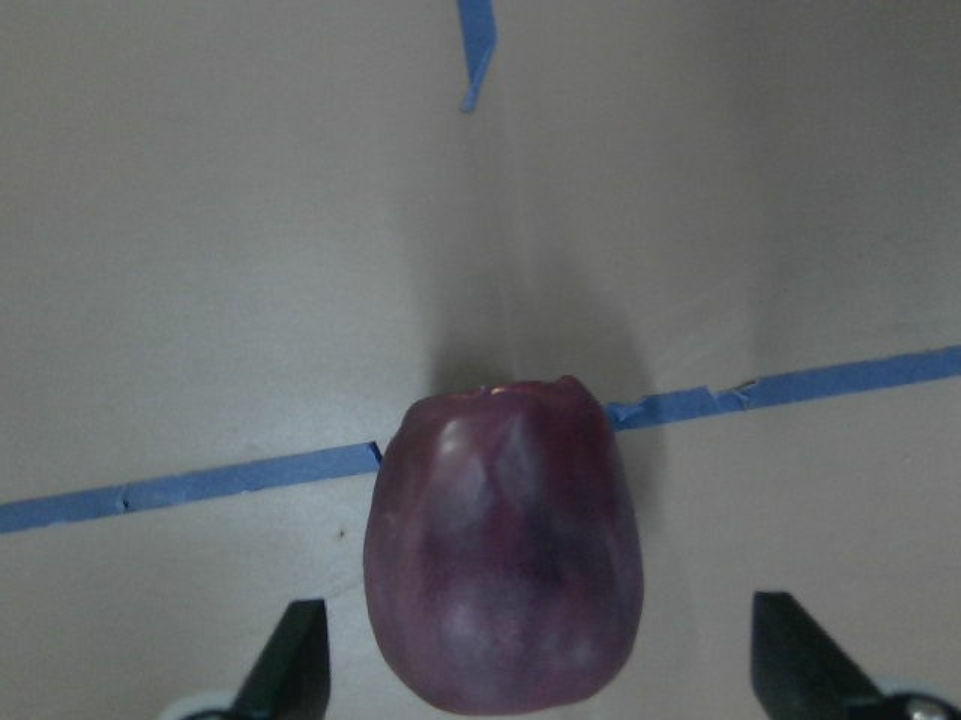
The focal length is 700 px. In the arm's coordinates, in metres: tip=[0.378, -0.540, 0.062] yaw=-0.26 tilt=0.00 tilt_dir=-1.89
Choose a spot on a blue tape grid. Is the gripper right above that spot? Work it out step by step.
Blue tape grid: at (478, 26)
Going straight down, the gripper lands at: (531, 590)
Gap right in the picture ≈ -0.010 m
Gap up in the picture ≈ 0.150 m
Picture right, in the arm's axes = (cos(yaw), sin(yaw)) = (cos(-0.26), sin(-0.26)) = (0.966, -0.257)
Picture up, in the arm's axes = (-sin(yaw), cos(yaw)) = (0.257, 0.966)
Move = gap right × picture right + gap up × picture up = -0.010 × (0.966, -0.257) + 0.150 × (0.257, 0.966) = (0.029, 0.147) m
Goal = tip + move = (0.378, -0.540) + (0.029, 0.147) = (0.407, -0.393) m
Length of the move = √(0.029² + 0.147²) = 0.150 m
Lined up (within 0.02 m)? 0.150 ≥ 0.02, so no
